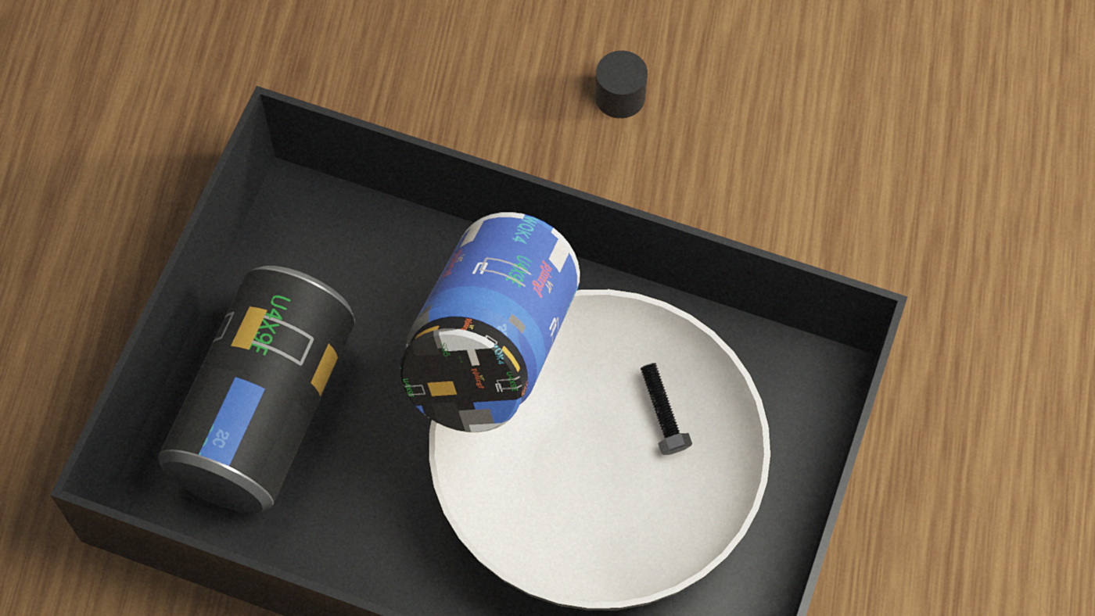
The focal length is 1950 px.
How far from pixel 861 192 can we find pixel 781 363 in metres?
0.124

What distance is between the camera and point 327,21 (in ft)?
3.961

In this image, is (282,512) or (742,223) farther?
(742,223)

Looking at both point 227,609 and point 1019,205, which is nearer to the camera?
point 227,609

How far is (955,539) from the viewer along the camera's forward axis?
1067 mm

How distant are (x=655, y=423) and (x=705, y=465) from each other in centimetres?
3.8

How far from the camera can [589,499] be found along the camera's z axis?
1068mm

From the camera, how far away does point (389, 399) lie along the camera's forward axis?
1.097 metres

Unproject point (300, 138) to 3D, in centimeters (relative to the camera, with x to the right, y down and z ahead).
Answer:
(-14.3, -9.8, 112.9)

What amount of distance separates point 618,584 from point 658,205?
0.240 metres

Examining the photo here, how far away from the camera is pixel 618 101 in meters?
1.161

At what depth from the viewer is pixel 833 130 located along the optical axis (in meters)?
1.176

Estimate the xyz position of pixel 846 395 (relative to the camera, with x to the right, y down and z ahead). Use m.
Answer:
(0.168, 0.049, 1.099)

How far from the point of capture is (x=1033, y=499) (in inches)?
42.39

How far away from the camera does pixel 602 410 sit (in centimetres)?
109.0

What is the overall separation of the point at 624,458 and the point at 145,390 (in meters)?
0.266
